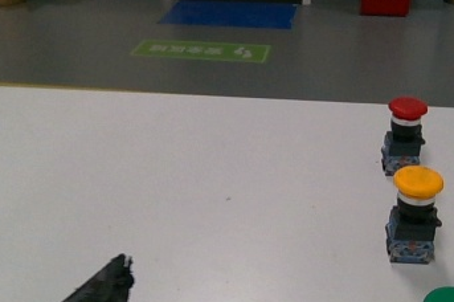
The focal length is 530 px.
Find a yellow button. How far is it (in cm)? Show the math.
Position in the image: (420, 183)
Opposite edges: (395, 182), (442, 182)
Size in the image = 442 - 395 = 47 px
Physical size ≈ 3.6 cm
Depth = focal length × physical size / size in the image = 530 × 3.6 / 47 = 40.6 cm
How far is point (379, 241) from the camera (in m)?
0.451
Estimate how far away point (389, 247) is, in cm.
42.1
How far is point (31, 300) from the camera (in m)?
0.393
